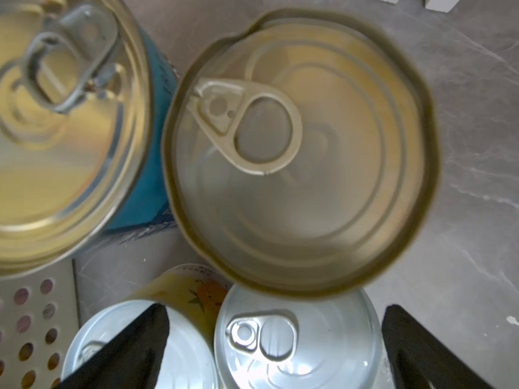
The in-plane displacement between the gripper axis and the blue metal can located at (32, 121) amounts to 6.7 centimeters to the left and 7.4 centimeters up.
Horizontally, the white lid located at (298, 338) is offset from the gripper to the right.
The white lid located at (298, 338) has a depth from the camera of 10.7 centimeters.
